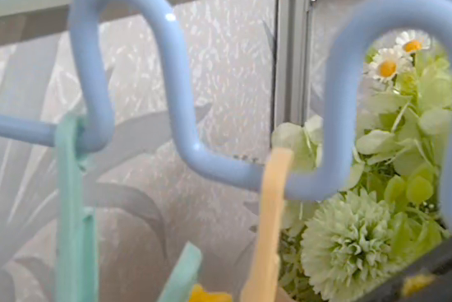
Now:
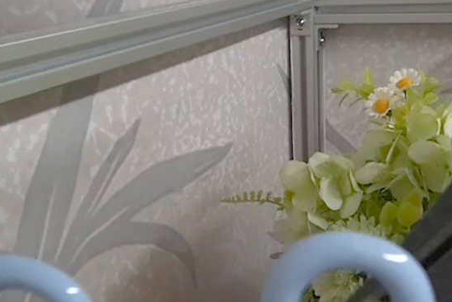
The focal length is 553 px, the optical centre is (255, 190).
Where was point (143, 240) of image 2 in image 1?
[110, 203]
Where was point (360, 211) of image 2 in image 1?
[360, 185]
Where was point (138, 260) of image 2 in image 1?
[104, 225]
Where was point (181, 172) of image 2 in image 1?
[155, 130]
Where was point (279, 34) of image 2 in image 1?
out of view
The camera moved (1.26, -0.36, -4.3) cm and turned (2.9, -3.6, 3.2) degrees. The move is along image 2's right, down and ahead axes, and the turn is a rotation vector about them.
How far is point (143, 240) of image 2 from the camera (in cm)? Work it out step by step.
Same point in image 1: (110, 203)
Lens distortion: small
Corrected for the turn = (110, 203) rotated by (-2.9, 3.6, -3.2) degrees = (148, 238)
Parallax in x = 148 − 143 = 5 px, too small to triangulate
Depth by eye ≈ 49.3 cm
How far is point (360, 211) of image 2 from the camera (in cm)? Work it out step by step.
Same point in image 1: (360, 185)
Lens distortion: small
Corrected for the turn = (360, 185) rotated by (-2.9, 3.6, -3.2) degrees = (397, 206)
Parallax in x = 397 − 360 = 37 px
Pixels from centre = 397 − 255 = 142 px
Depth = (focal length × move right − pixels from centre × move ahead) / parallax = (553 × 1.26 − 142 × (-4.3)) / 37 = (696.78 − (-610.6)) / 37 = 1307.38 / 37 = 35.3 cm
